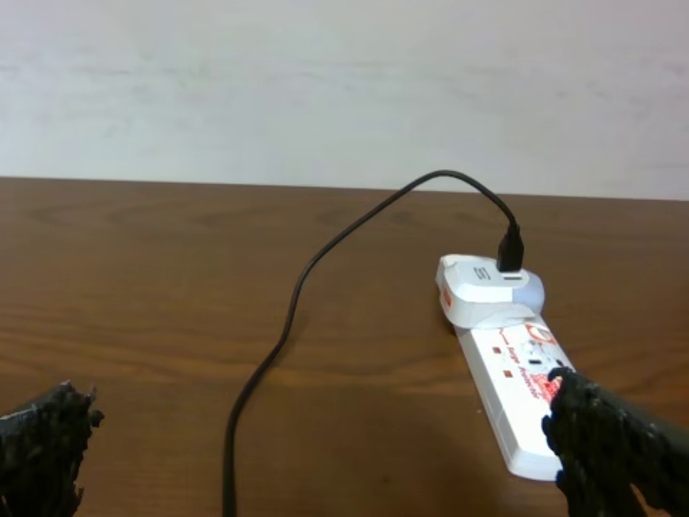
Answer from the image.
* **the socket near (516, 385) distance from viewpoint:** 30 cm
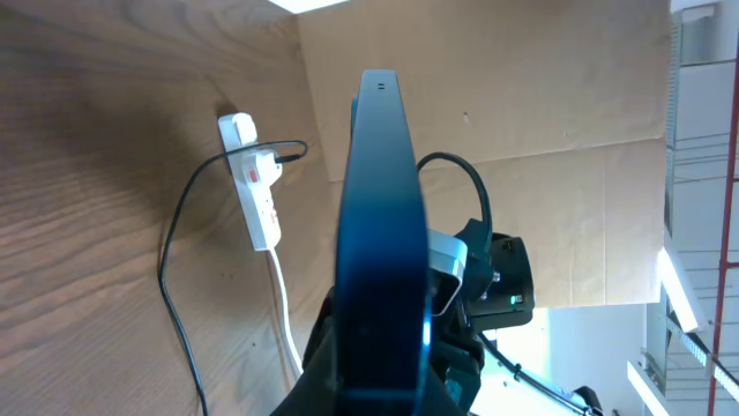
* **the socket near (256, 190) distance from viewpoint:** 55 cm
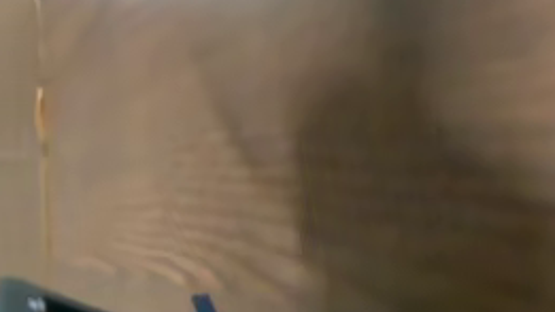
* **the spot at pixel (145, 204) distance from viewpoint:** 53 cm
